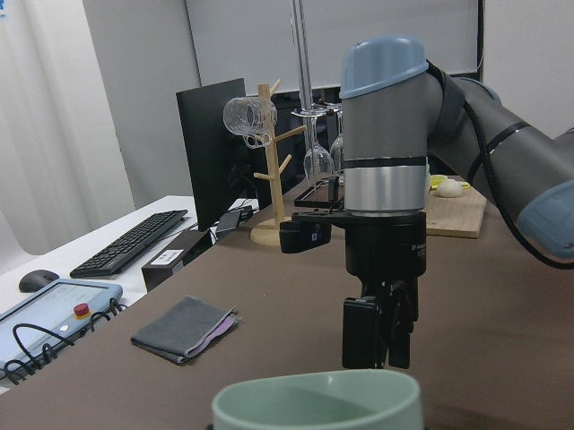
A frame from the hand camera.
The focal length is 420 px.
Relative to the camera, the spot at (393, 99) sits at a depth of 333 mm.
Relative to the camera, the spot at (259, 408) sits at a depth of 190 mm.
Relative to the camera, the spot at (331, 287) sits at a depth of 702 mm.
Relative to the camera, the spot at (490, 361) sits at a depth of 520 mm.
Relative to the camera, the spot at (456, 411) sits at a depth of 450 mm.
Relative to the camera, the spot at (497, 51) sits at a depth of 1288 mm.
